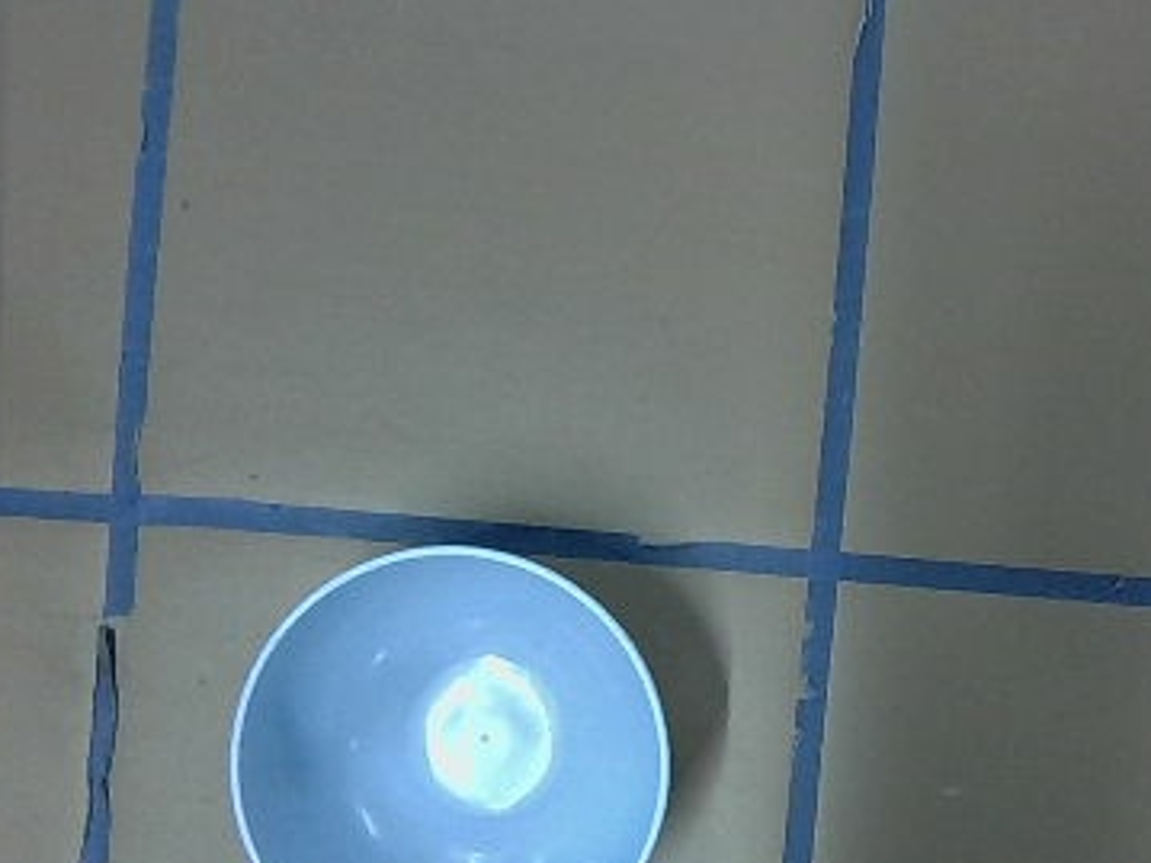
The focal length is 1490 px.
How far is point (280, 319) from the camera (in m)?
0.515
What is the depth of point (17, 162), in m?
0.514
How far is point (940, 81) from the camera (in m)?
0.511
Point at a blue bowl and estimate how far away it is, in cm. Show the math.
Pixel: (450, 739)
Edge pixels: (231, 774), (666, 750)
Size in the image = √((666 − 231)² + (774 − 750)²) = 436 px
True size ≈ 13.6 cm
Distance from the camera = focal length × true size / size in the image = 1490 × 13.6 / 436 = 46.5 cm
